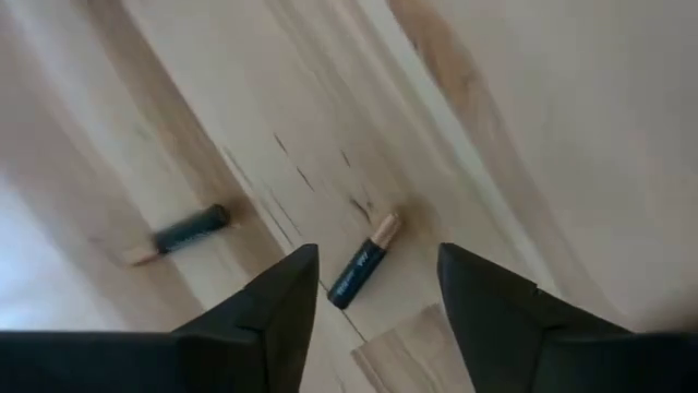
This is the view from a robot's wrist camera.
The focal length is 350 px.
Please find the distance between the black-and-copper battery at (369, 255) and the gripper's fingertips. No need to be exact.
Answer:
0.04 m
